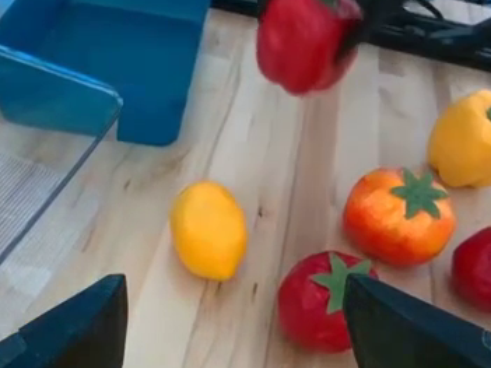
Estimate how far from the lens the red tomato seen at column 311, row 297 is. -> 11.1 inches
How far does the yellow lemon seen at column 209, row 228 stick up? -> 2.0 inches
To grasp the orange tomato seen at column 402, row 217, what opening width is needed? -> 3.1 inches
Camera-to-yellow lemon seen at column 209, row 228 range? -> 12.5 inches
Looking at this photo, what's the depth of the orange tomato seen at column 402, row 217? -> 13.0 inches
